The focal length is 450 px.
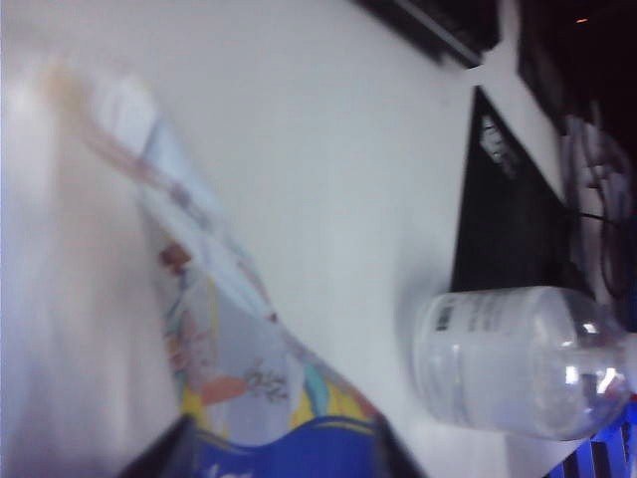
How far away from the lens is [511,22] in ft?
1.637

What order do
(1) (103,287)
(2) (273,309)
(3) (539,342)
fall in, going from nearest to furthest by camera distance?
(1) (103,287) → (2) (273,309) → (3) (539,342)

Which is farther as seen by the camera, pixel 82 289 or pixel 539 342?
pixel 539 342

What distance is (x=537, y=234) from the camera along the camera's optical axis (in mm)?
463

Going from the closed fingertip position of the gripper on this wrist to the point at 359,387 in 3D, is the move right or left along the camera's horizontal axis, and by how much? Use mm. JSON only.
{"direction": "right", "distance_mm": 26}

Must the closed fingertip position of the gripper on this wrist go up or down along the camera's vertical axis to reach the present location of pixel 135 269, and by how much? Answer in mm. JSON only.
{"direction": "up", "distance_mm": 28}

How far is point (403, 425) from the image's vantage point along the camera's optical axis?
26.0cm

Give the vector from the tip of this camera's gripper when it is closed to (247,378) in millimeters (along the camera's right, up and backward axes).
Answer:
(-18, -9, -57)

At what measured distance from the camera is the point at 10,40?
0.465 feet

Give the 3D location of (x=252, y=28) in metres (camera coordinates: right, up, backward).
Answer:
(-0.036, 0.102, -0.218)

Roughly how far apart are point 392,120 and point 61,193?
208 millimetres

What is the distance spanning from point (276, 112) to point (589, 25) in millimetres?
441

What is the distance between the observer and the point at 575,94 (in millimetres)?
587

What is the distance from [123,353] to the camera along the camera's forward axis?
0.500ft

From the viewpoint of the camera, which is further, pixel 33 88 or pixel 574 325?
pixel 574 325

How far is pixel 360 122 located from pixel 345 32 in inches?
2.17

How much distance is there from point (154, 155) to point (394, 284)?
0.158m

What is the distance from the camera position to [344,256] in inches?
9.60

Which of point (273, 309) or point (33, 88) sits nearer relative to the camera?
point (33, 88)

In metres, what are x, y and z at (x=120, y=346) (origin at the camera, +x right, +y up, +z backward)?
(-0.069, -0.035, -0.152)

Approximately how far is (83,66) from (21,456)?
125 mm

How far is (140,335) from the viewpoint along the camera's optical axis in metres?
0.157

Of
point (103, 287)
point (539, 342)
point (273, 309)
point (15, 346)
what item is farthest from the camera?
point (539, 342)

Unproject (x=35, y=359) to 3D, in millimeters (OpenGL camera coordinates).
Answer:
(-85, -35, -133)

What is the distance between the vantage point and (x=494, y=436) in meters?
0.338

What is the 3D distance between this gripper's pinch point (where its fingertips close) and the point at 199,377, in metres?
0.067

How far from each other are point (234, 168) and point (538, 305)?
0.583ft
